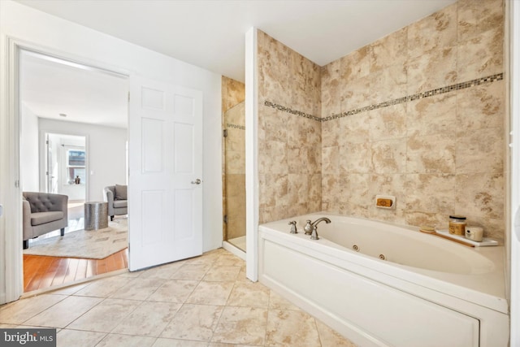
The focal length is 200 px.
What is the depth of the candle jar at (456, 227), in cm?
148.9
